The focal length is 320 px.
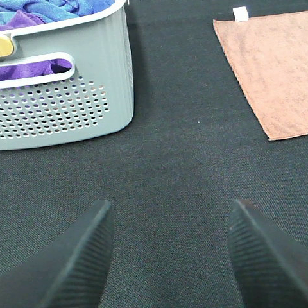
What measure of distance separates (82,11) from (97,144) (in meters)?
0.231

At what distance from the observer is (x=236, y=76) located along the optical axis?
0.544 meters

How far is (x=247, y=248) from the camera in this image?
0.325 ft

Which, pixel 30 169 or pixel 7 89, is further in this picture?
pixel 30 169

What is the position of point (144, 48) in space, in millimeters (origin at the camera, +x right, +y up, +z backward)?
(-18, 205, -610)

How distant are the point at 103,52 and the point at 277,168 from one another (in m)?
0.270

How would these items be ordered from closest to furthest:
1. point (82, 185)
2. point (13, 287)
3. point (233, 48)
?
point (13, 287)
point (82, 185)
point (233, 48)

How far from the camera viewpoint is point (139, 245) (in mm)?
372

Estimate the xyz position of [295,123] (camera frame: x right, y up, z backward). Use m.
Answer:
(0.215, 0.046, -0.472)

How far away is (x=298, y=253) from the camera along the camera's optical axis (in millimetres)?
81

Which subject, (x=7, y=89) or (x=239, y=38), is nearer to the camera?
(x=7, y=89)

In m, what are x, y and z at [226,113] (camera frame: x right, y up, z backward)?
(0.114, 0.064, -0.493)

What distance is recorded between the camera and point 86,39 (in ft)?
1.086

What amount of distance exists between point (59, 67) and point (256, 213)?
32.2 cm

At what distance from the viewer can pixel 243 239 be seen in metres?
0.102

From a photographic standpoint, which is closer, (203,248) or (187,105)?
(203,248)

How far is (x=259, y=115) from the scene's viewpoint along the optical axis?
0.486 meters

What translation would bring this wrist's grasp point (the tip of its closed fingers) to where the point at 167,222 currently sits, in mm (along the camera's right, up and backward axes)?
(10, -56, -266)

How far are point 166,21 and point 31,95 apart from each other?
0.394 meters

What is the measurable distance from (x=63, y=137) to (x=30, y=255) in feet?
0.521

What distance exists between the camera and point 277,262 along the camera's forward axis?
77mm

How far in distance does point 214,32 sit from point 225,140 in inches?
11.23

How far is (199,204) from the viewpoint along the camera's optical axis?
0.399 metres

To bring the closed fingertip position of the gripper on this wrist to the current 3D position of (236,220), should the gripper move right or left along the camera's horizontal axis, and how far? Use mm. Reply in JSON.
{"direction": "right", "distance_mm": 22}

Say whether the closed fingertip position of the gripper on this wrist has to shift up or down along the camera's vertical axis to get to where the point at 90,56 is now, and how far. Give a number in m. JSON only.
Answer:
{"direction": "up", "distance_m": 0.135}

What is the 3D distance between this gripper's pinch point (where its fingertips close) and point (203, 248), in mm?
261

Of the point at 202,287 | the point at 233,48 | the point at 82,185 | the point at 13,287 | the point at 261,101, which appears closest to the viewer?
the point at 13,287
